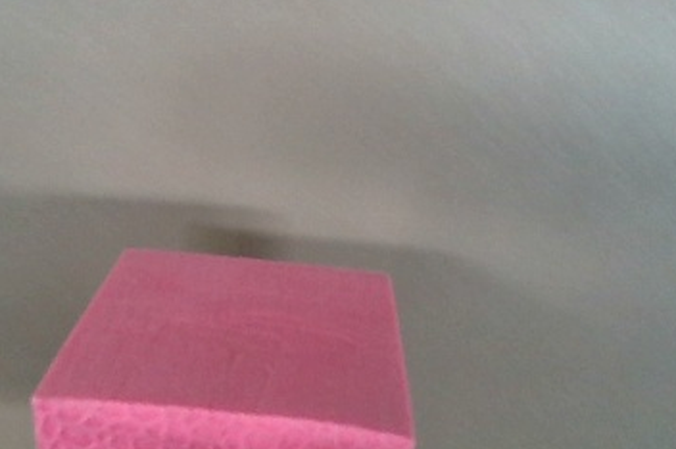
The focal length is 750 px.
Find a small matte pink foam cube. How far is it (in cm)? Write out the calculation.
Position in the image: (227, 382)
Edge pixels: (46, 374), (408, 399)
Size in pixels = sqrt((408 - 46)**2 + (399 - 374)**2) = 363 px
Real size ~ 5.9 cm
Distance from the camera = focal length * real size / size in pixels = 750 * 5.9 / 363 = 12.2 cm
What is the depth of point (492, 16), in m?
0.199
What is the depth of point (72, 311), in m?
0.217
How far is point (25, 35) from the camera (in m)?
0.195
